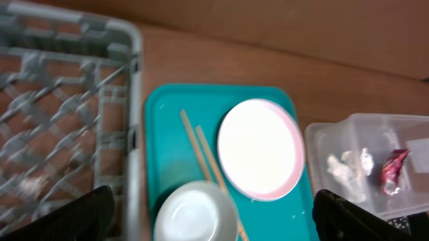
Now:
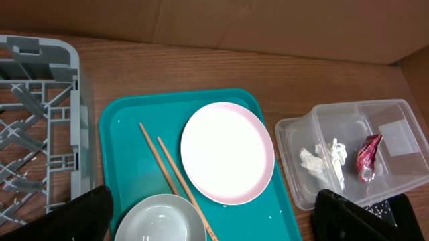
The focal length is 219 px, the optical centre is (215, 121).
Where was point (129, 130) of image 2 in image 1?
[171, 116]
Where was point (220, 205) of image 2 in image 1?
[249, 199]
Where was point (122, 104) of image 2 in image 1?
[167, 90]
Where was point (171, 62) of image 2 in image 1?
[213, 54]
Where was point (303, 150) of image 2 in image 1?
[331, 156]
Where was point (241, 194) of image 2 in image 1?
[269, 191]
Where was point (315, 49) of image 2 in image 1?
[352, 57]
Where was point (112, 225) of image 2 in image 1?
[151, 205]
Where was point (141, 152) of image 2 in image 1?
[180, 138]
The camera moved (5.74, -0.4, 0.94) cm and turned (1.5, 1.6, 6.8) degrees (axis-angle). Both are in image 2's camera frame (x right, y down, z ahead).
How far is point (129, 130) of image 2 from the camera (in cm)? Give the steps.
Same point in image 1: (171, 116)
Lens distortion: small
Without the rotation = (171, 116) rotated by (-1.5, -1.6, -6.8) degrees = (165, 127)
Shift in x = 165 - 129 = 36 px
Pixels from centre = 165 - 215 = -50 px
Depth = (focal length × move right - pixels from centre × move ahead) / shift = (219 × 5.74 - (-50) × 0.94) / 36 = (1257.06 - (-47)) / 36 = 1304.06 / 36 = 36.2 cm
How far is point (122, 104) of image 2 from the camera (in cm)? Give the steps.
Same point in image 1: (167, 90)
Lens distortion: small
Without the rotation = (167, 90) rotated by (-1.5, -1.6, -6.8) degrees = (158, 102)
Shift in x = 158 - 122 = 36 px
Pixels from centre = 158 - 215 = -57 px
Depth = (focal length × move right - pixels from centre × move ahead) / shift = (219 × 5.74 - (-57) × 0.94) / 36 = (1257.06 - (-53.58)) / 36 = 1310.64 / 36 = 36.4 cm
